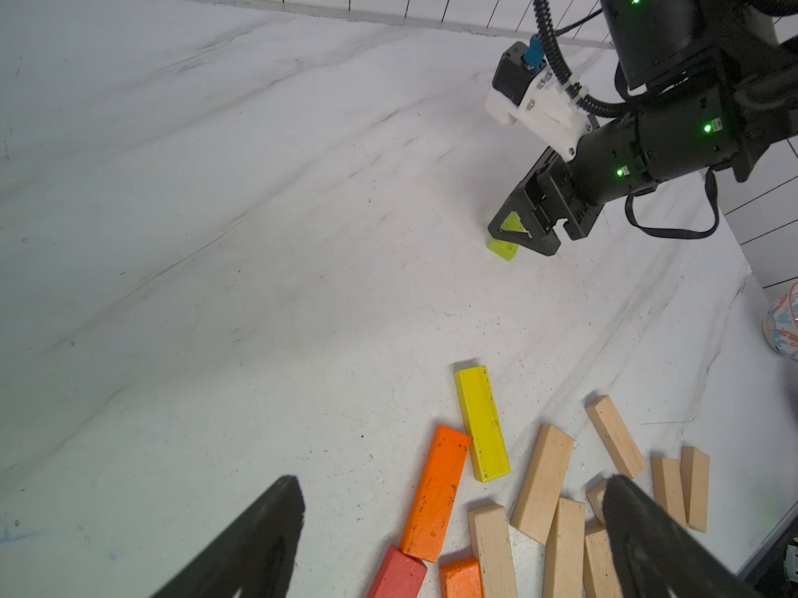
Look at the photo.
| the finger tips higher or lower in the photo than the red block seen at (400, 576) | higher |
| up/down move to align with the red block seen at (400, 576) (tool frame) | down 0.184 m |
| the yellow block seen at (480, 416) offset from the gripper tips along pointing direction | 0.159 m |
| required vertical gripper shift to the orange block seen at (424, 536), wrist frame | down 0.175 m |
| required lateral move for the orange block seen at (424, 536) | left |
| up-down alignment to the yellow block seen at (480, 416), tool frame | down 0.131 m |
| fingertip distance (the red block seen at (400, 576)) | 0.199 m |
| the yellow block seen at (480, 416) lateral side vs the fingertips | right |
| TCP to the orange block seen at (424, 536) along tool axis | 0.088 m |
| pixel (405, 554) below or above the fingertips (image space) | below |
